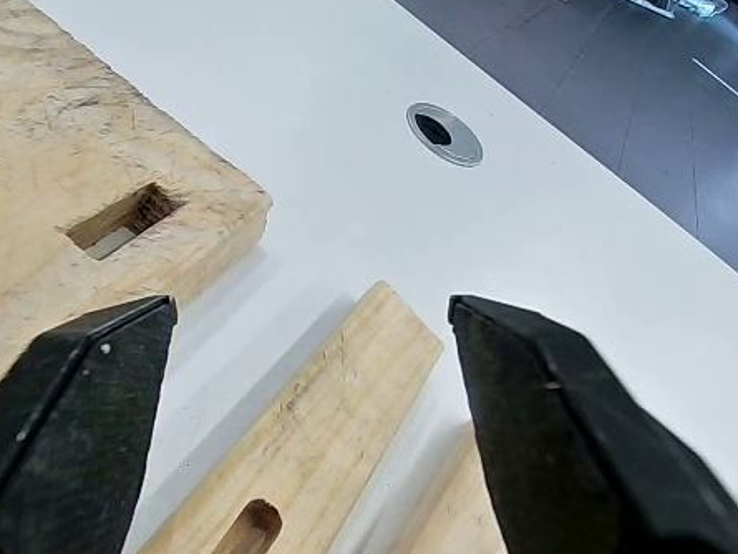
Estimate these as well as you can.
The camera is separated from the surface at (87, 445) by 6.4 cm.
Looking through the camera, the surface at (506, 320) is about 8.5 cm away.
The distance of the surface at (135, 471) from the surface at (87, 445) is about 2.0 cm.
Ranking the surface at (135, 471) and the surface at (186, 146) by depth, the farther comes out as the surface at (186, 146).
For the surface at (455, 224) versus the surface at (475, 407), closer to the camera is the surface at (475, 407).
The z-distance from the camera to the surface at (234, 526) is 12.1 cm.
A string stretched from the surface at (234, 526) to the surface at (186, 146) would measure 12.6 cm.
